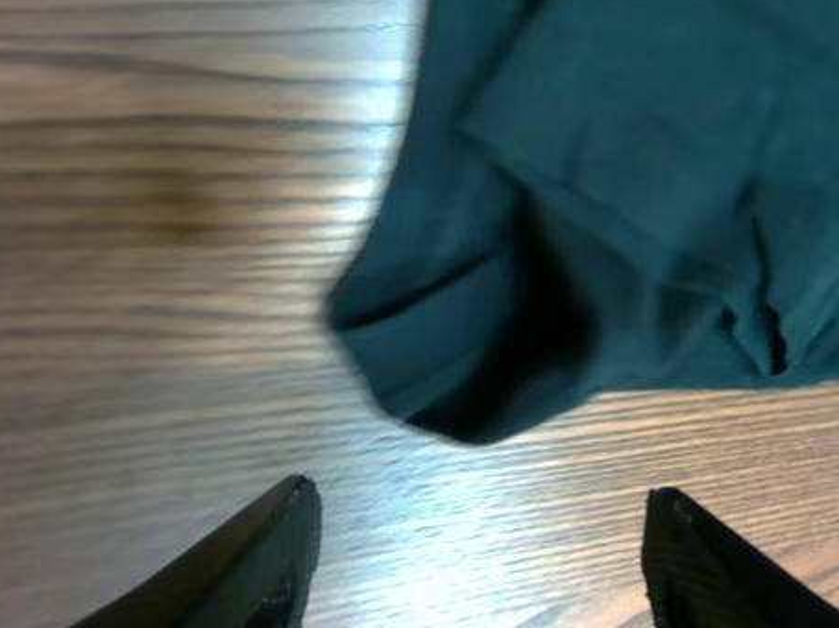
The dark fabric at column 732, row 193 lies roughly 12.5 cm from the fingertips.
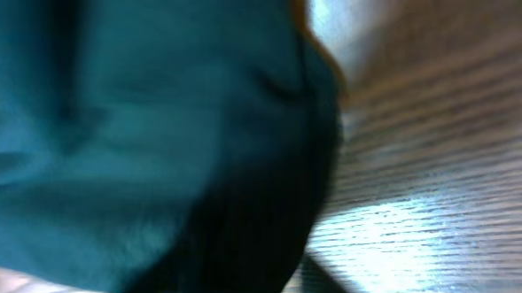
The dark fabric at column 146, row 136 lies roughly 5.6 cm from the fingertips.
